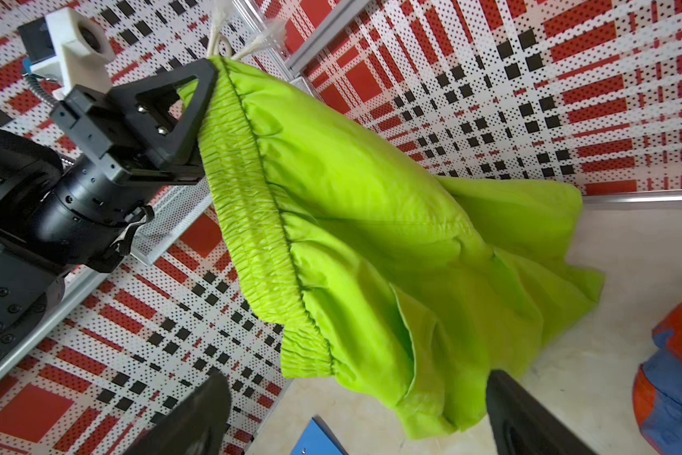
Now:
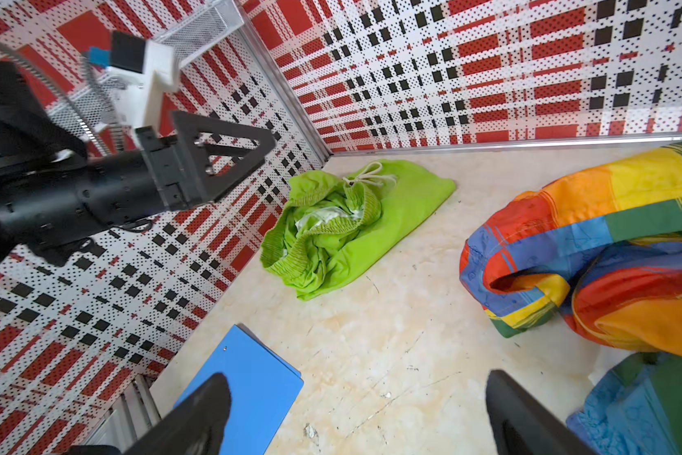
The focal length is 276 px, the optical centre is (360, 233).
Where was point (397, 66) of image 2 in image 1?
[479, 120]
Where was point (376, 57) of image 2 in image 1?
[454, 114]
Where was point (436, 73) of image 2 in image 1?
[531, 124]
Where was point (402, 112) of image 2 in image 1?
[483, 166]
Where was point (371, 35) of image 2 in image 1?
[448, 93]
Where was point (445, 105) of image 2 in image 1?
[541, 156]
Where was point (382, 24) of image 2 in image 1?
[463, 81]
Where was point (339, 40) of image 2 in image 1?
[411, 101]
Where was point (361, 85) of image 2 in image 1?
[435, 142]
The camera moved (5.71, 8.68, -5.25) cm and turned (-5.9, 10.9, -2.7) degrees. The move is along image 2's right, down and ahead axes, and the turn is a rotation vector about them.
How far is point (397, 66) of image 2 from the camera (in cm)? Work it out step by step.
Match in image 1: (479, 120)
Lens distortion: small, but non-square pixels can throw off triangulation
Depth by eye ~ 58.6 cm
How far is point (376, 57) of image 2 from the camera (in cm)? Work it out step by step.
Match in image 1: (454, 114)
Lens distortion: small, but non-square pixels can throw off triangulation
Depth by eye ~ 59.4 cm
